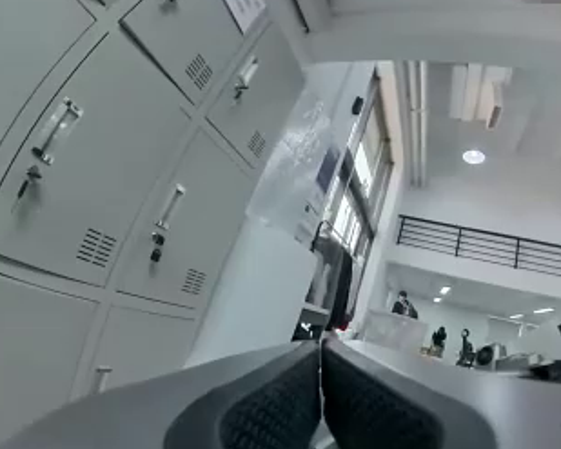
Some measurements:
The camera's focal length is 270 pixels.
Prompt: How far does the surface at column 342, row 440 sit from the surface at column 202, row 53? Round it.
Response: 0.7 meters.

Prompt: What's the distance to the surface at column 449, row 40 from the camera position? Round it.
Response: 1.2 meters.

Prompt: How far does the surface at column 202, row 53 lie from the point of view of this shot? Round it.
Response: 0.6 meters.

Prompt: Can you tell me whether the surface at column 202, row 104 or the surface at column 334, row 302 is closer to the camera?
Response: The surface at column 202, row 104.

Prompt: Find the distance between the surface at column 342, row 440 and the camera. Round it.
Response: 0.1 meters.

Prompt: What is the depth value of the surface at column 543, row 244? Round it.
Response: 4.5 meters.

